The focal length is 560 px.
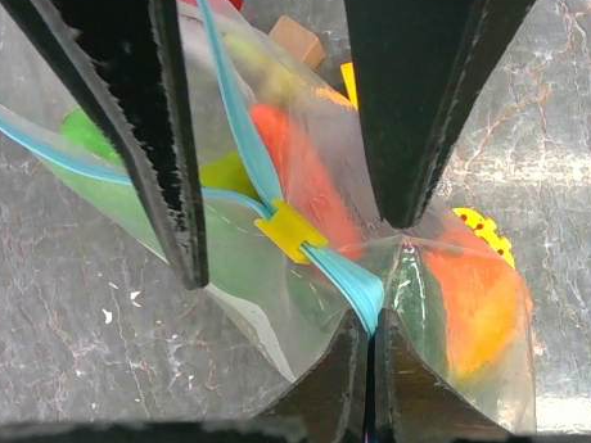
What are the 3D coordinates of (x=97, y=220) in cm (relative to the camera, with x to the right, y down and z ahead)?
(-14.2, 0.0, 43.2)

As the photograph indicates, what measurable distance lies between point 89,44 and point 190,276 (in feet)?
0.170

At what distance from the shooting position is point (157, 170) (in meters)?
0.089

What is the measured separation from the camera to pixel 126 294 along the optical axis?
16.60 inches

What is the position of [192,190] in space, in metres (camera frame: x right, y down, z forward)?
(-0.016, -0.005, 0.095)

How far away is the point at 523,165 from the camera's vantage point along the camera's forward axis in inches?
14.56

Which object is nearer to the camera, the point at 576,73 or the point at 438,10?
the point at 438,10

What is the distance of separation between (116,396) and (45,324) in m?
0.075

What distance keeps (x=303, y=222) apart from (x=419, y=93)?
4.0cm

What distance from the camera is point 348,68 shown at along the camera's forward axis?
1.214 ft

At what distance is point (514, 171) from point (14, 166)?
36.6 centimetres

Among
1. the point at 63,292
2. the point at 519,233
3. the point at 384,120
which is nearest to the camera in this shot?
the point at 384,120

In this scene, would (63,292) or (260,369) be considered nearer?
(260,369)

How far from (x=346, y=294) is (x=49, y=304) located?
36.7 cm

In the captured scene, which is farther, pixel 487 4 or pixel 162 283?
pixel 162 283

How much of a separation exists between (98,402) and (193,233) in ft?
1.191

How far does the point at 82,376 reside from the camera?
42.3 centimetres

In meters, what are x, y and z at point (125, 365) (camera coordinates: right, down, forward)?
(-0.121, 0.104, 0.417)

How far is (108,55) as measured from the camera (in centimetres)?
7.3

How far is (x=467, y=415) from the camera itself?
7.5 centimetres

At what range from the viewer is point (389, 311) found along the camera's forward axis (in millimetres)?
130

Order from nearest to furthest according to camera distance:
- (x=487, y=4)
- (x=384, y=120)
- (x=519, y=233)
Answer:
1. (x=487, y=4)
2. (x=384, y=120)
3. (x=519, y=233)

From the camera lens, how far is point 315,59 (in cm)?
39.5
